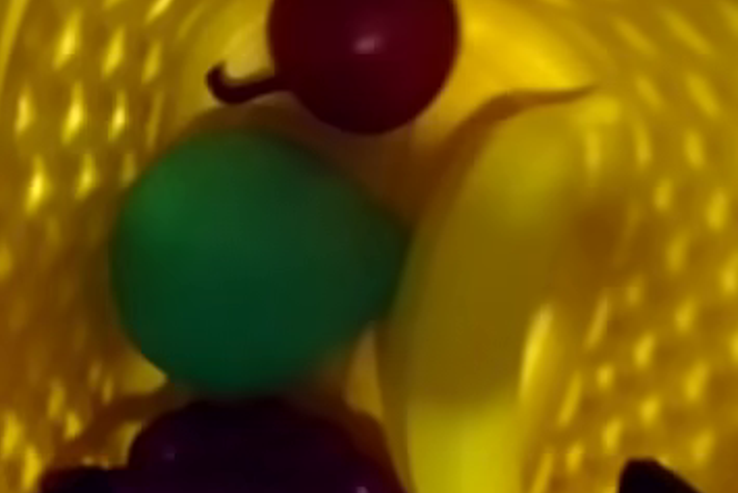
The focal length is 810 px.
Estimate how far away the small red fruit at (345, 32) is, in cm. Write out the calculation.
True span ≈ 4.3 cm
Edges: (270, 14), (454, 60)
Apparent span = sqrt((454 - 270)^2 + (60 - 14)^2) = 190 px
Depth = focal length * true span / apparent span = 810 * 4.3 / 190 = 18.3 cm
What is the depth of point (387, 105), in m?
0.179
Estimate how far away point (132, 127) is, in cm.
17.6
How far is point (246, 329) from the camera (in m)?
0.174
